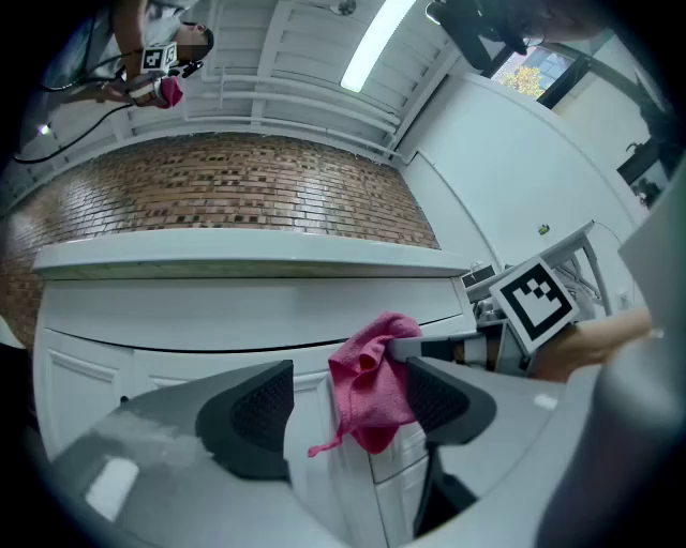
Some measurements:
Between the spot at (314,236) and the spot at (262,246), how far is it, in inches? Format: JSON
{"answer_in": 2.8}
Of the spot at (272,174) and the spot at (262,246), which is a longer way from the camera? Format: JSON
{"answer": "spot at (272,174)"}
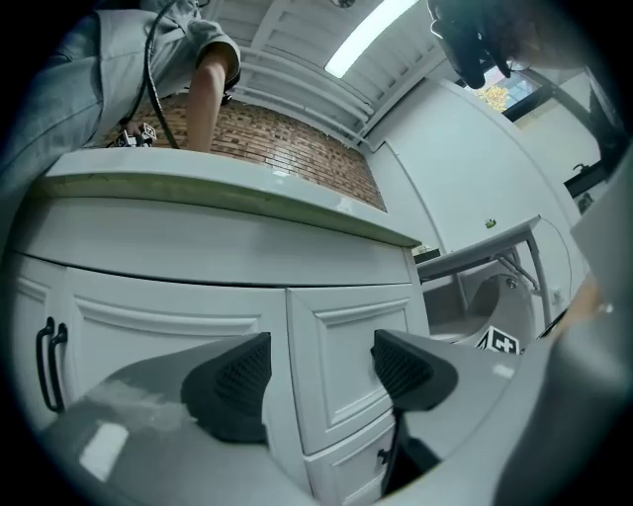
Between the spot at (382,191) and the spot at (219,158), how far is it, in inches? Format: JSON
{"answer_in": 67.2}
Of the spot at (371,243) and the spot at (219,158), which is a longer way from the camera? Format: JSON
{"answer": "spot at (371,243)"}
